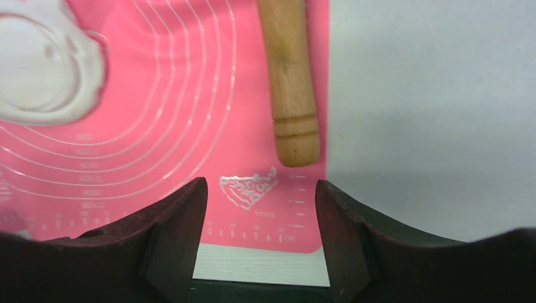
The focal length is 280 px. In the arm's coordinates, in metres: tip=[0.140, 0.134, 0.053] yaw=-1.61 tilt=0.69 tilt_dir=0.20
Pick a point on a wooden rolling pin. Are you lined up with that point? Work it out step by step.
Wooden rolling pin: pixel (282, 12)
Spot straight below the gripper: (275, 162)
Offset right in the picture: about 0.007 m
Offset up in the picture: about 0.093 m
Picture right, in the arm's axes = (cos(yaw), sin(yaw)) = (cos(-1.61), sin(-1.61)) = (-0.039, -0.999)
Picture up, in the arm's axes = (-sin(yaw), cos(yaw)) = (0.999, -0.039)
Move = offset right * picture right + offset up * picture up = 0.007 * (-0.039, -0.999) + 0.093 * (0.999, -0.039) = (0.093, -0.011) m
Target = tip + move = (0.140, 0.134) + (0.093, -0.011) = (0.233, 0.123) m
Length of the move = sqrt(0.093^2 + (-0.011)^2) = 0.094 m
Lined up (within 0.02 m)? 0.094 >= 0.02, so no
